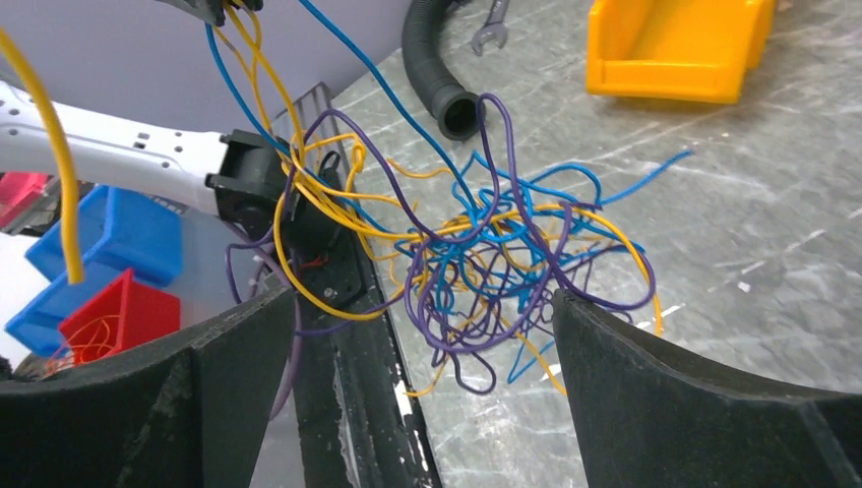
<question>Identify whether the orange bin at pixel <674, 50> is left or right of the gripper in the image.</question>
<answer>Right for the orange bin at pixel <674, 50>.</answer>
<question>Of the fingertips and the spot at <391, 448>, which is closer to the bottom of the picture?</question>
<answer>The spot at <391, 448> is nearer the bottom of the picture than the fingertips.</answer>
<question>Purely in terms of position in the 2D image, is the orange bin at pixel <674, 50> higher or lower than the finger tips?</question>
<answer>In the 2D image, the orange bin at pixel <674, 50> appears higher than the finger tips.</answer>
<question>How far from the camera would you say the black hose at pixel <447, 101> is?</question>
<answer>The camera is 0.447 meters from the black hose at pixel <447, 101>.</answer>
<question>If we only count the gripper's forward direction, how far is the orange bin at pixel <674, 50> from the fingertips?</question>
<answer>The orange bin at pixel <674, 50> is 0.312 meters ahead.</answer>
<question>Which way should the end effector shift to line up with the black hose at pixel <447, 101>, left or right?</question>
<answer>Right!</answer>
